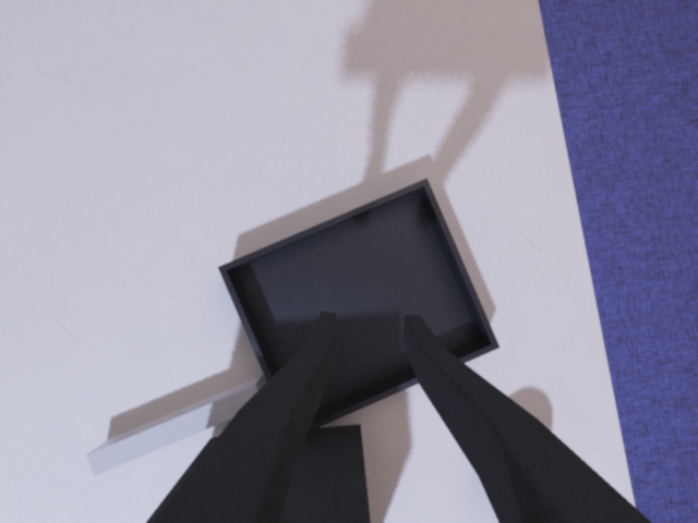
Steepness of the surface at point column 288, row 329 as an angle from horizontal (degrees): 0
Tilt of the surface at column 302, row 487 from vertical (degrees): 0
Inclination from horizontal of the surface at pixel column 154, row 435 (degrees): 1
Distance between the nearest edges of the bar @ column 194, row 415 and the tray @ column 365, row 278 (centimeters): 0.9
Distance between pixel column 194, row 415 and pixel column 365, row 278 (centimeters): 13.3
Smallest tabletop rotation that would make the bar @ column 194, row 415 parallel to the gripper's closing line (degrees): 24
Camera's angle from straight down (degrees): 1
